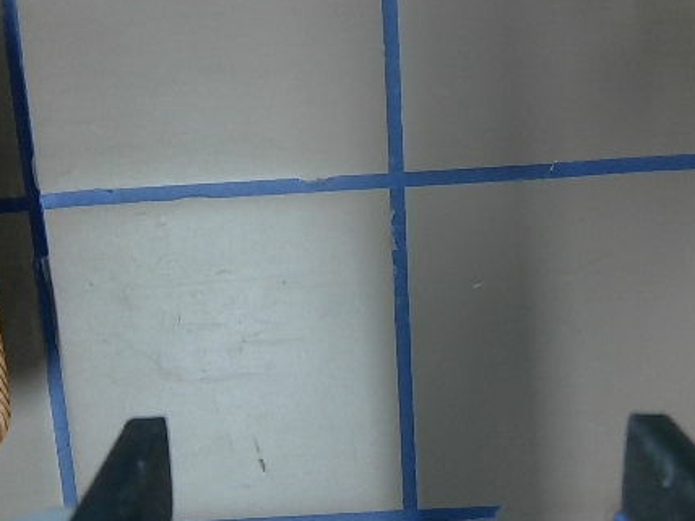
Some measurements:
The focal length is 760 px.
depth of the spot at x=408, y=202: 49.0 centimeters.
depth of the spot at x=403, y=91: 47.7 centimeters.
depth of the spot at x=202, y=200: 49.0 centimeters.
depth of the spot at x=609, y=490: 52.7 centimeters.
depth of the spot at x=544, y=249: 49.6 centimeters.
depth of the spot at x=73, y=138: 48.3 centimeters.
